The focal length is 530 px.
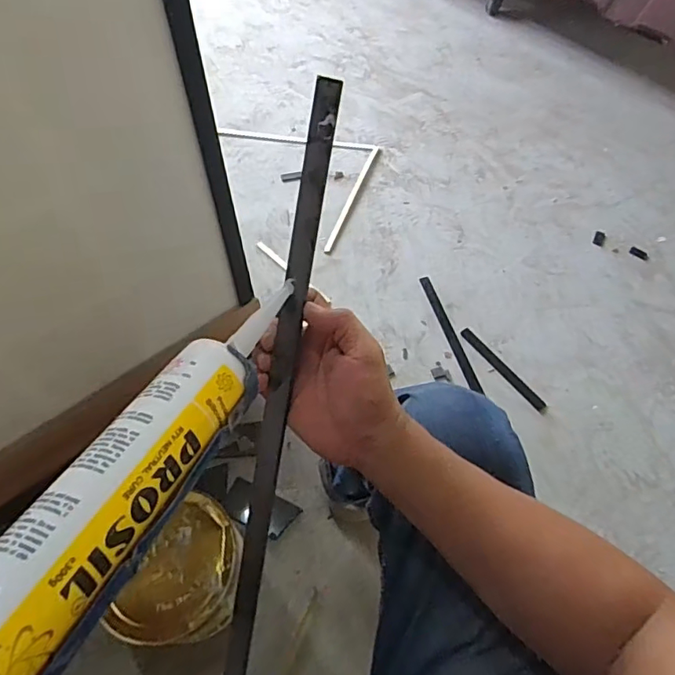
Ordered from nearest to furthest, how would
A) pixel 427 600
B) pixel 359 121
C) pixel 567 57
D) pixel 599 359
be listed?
pixel 427 600 < pixel 599 359 < pixel 359 121 < pixel 567 57

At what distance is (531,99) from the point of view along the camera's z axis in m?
1.470

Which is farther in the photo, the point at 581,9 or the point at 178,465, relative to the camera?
the point at 581,9

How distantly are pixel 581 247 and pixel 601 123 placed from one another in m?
0.582

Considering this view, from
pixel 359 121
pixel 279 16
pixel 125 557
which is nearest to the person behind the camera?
pixel 125 557

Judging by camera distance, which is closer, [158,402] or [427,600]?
[158,402]

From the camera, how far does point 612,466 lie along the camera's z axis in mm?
932

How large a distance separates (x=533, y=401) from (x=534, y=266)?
1.088 feet

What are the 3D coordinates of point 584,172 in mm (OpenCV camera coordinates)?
(649, -434, 1292)

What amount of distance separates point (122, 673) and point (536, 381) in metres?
0.797

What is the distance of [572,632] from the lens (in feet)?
1.204

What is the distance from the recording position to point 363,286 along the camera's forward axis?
1124 mm

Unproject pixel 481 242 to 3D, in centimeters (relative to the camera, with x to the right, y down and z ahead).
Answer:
(34.1, -22.6, 119.9)

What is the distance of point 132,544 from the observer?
0.841 feet

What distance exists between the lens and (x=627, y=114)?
1.410 metres

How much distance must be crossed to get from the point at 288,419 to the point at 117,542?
0.200 m

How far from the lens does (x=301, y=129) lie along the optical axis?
138.1 cm

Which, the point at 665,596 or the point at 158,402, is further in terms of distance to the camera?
the point at 665,596

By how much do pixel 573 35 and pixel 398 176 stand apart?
84.1 cm

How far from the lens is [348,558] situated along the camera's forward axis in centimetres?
87.3

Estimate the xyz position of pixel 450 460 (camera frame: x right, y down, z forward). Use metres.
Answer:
(0.085, 0.089, 0.397)

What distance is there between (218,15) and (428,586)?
1.800 metres

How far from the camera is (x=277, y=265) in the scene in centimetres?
113.6
